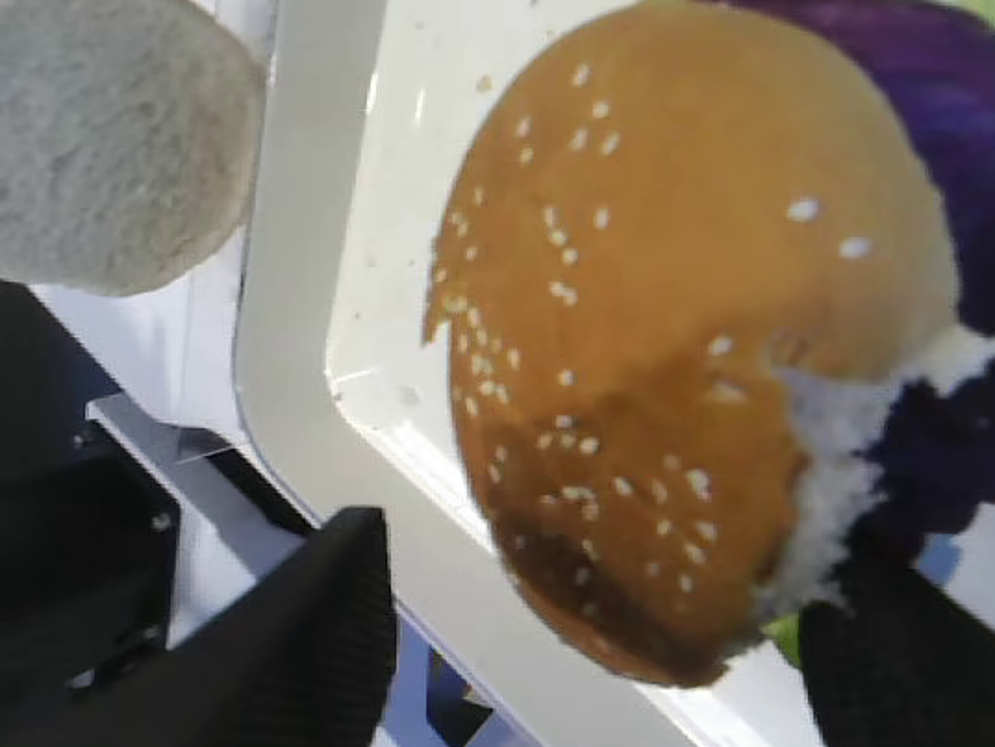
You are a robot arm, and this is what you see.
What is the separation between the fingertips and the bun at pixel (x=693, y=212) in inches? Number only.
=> 2.2
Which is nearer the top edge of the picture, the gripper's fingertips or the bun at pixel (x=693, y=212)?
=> the bun at pixel (x=693, y=212)
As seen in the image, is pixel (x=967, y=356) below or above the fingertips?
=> above
